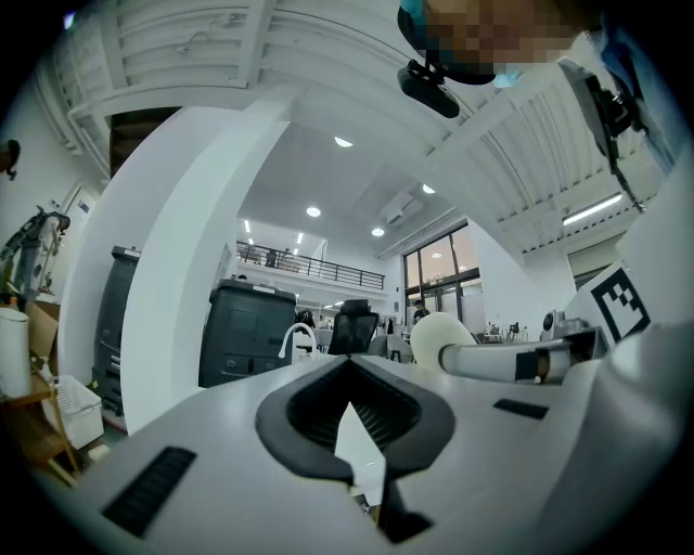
Relative to the camera, the spot at [359, 318] sits at a depth of 1.58 meters.
Seen from the camera, the spot at [499, 285] lies at a depth of 3.23 meters.
The distance between the lens and the spot at [268, 295] is 0.92 meters.
In this image, the depth of the spot at [454, 287] is roughly 4.74 meters.
Seen from the camera, the spot at [266, 220] lies at a depth of 5.92 meters.
The spot at [267, 189] is at a depth of 4.63 meters.
The spot at [315, 128] appears at a camera distance of 1.08 meters.
